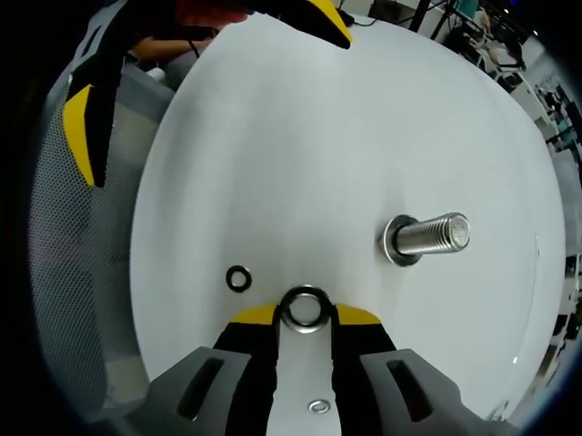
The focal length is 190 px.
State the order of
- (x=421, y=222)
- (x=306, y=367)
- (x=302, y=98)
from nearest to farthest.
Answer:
(x=421, y=222) → (x=306, y=367) → (x=302, y=98)

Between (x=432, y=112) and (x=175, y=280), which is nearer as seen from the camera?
(x=175, y=280)

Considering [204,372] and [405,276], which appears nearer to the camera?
[204,372]

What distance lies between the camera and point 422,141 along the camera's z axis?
144mm

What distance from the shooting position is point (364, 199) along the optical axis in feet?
0.440

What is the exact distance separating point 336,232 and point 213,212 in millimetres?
90

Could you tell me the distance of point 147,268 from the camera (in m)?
0.127

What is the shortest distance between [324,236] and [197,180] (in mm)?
108

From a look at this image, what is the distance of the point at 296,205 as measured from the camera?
134 mm

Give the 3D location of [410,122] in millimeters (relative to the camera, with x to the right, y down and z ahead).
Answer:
(110, -98, 148)

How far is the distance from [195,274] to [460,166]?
26.2 centimetres

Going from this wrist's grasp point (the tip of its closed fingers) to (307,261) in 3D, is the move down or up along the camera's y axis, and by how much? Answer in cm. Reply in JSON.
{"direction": "up", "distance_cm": 3.6}

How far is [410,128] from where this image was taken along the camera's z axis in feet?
0.480

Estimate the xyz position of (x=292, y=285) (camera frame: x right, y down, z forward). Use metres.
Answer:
(-0.004, 0.042, 0.124)

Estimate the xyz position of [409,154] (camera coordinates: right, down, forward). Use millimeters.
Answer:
(97, -59, 141)

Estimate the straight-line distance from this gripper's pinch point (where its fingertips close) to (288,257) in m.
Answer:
0.040

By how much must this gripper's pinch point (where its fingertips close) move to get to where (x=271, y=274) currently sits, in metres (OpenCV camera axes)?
(-0.022, -0.026, 0.000)

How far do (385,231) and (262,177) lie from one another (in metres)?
0.093

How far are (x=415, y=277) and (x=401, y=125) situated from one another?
0.443 ft

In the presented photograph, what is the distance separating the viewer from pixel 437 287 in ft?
0.400

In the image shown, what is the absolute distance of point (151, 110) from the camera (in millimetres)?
152

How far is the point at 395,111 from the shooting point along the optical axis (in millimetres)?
150

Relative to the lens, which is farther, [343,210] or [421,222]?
[343,210]

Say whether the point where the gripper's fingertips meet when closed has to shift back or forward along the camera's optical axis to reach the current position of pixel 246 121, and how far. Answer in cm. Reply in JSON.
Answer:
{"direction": "forward", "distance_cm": 2.2}

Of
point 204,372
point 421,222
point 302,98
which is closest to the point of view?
point 204,372

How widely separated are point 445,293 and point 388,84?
8.56 inches

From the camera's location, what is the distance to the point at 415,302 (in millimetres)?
120
